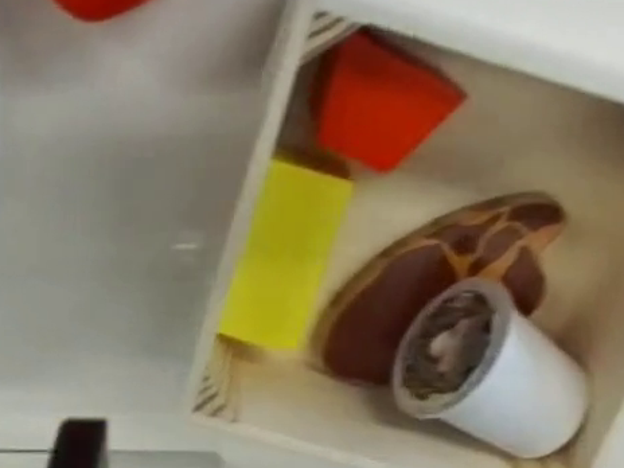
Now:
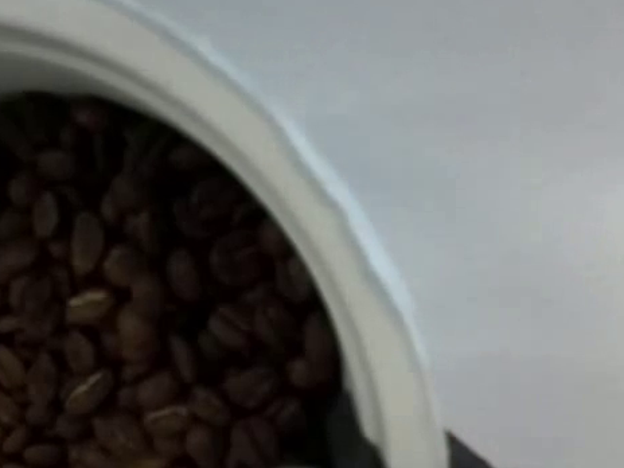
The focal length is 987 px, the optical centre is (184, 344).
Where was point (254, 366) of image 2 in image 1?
moved
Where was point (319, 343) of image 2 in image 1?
moved
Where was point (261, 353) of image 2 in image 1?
moved
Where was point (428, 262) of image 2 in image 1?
out of view
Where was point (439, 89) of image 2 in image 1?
out of view
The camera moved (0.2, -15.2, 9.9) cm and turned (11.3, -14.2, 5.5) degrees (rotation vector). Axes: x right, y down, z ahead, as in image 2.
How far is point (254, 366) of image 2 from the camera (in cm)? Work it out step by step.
Same point in image 1: it moved, so can't triangulate
Depth ~ 16.8 cm
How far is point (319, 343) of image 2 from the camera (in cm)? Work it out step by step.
Same point in image 1: it moved, so can't triangulate
Depth ~ 16.1 cm
